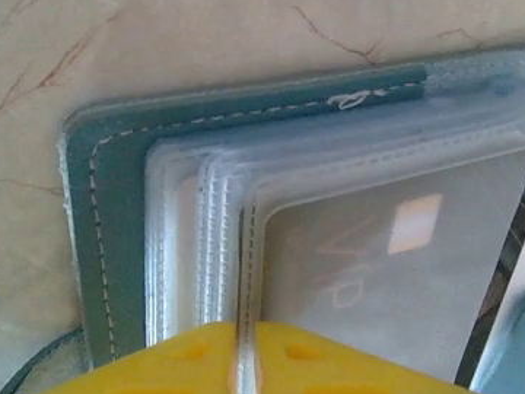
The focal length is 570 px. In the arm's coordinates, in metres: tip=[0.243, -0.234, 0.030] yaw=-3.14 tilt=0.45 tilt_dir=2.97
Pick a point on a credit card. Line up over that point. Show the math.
Credit card: pixel (395, 256)
Spot straight below the gripper: (210, 292)
Error right in the picture ≈ 0.027 m
Error up in the picture ≈ 0.011 m
Picture right, in the arm's axes = (cos(yaw), sin(yaw)) = (cos(-3.14), sin(-3.14)) = (-1.000, -0.002)
Picture up, in the arm's axes = (-sin(yaw), cos(yaw)) = (0.002, -1.000)
Move = error right × picture right + error up × picture up = 0.027 × (-1.000, -0.002) + 0.011 × (0.002, -1.000) = (-0.027, -0.011) m
Goal = tip + move = (0.243, -0.234) + (-0.027, -0.011) = (0.216, -0.245) m
Length of the move = √((-0.027)² + (-0.011)²) = 0.029 m
Lined up to begin with (within 0.02 m)? 0.029 ≥ 0.02, so no
